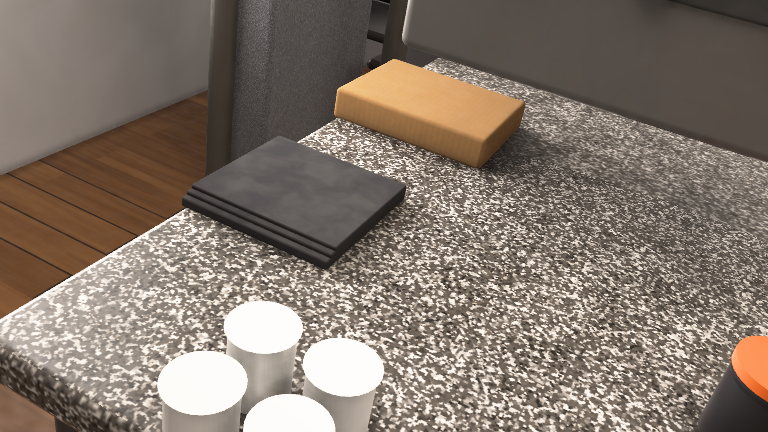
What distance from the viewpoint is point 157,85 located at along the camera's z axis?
9.578ft

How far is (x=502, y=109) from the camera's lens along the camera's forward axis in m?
1.338

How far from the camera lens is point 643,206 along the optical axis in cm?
122.4

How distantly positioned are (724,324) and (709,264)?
6.04 inches

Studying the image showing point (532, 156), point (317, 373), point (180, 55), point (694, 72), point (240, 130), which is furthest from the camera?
point (180, 55)

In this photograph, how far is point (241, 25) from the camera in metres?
2.112

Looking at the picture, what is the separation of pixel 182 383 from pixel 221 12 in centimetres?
167.1

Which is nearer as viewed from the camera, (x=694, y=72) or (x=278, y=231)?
(x=694, y=72)

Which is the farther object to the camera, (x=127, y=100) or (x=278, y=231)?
(x=127, y=100)

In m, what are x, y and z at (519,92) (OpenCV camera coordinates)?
(0.308, -0.280, 1.605)

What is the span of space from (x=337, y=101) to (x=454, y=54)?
0.401 meters

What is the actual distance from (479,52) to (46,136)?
2.044 meters

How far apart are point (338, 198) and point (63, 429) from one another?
0.461 meters

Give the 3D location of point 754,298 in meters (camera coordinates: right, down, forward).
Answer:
(0.541, 0.121, 1.032)

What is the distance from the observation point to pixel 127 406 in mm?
688

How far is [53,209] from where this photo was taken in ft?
7.434

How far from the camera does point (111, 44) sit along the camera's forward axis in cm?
261.1

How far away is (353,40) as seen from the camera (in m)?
2.565

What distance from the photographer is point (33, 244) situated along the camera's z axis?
210.2 centimetres

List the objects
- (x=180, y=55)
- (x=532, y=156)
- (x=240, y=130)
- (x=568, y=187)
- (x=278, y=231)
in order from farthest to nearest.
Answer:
(x=180, y=55), (x=240, y=130), (x=532, y=156), (x=568, y=187), (x=278, y=231)

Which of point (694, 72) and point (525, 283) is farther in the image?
point (525, 283)

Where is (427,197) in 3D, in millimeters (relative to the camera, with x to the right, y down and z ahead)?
(70, -30, 1130)

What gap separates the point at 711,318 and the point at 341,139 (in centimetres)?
65.9
